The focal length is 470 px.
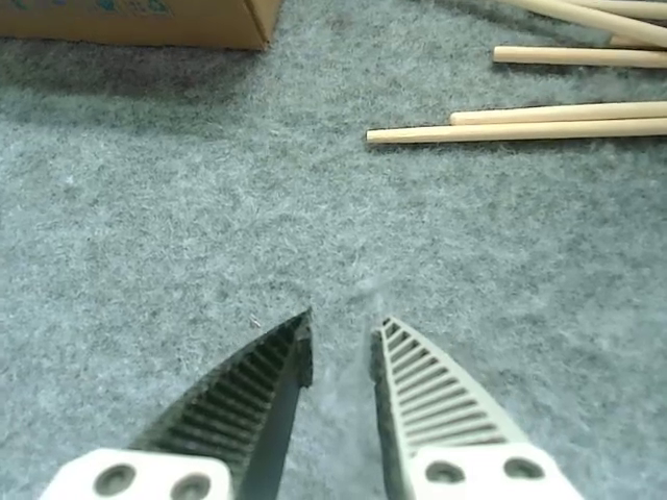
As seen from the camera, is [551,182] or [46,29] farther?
[46,29]

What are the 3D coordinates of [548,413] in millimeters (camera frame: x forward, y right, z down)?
(144, 65, 50)

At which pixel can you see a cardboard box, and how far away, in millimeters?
(134, 23), 194 millimeters

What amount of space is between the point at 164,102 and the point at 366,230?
10.4 cm

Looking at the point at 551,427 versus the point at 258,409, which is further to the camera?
the point at 551,427

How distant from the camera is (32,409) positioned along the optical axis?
172mm

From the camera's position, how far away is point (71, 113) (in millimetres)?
206

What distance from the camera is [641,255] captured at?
152 mm

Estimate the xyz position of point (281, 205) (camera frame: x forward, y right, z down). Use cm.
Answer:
(17.7, -2.0, -1.7)

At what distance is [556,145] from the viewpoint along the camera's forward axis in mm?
166

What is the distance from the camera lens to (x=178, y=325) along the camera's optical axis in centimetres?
17.1

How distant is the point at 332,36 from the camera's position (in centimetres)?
19.4

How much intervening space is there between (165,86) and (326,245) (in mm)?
102

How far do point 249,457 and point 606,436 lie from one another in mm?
112

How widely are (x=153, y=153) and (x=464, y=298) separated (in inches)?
5.29

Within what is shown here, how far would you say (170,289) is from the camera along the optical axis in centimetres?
17.5

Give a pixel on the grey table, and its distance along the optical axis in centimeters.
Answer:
[156, 208], 18.6 centimeters

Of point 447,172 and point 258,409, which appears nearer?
point 258,409

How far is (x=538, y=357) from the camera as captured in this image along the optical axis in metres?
0.15
